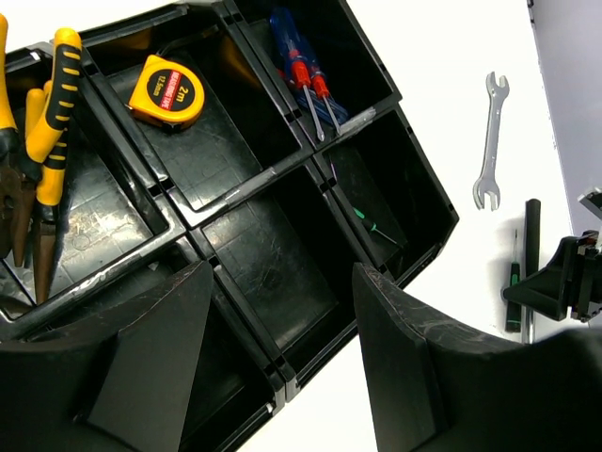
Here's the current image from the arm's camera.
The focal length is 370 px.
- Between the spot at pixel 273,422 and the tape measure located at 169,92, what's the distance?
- Just about 0.313 m.
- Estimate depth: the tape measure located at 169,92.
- It's 0.315 m away.
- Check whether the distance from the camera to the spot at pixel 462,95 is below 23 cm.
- No
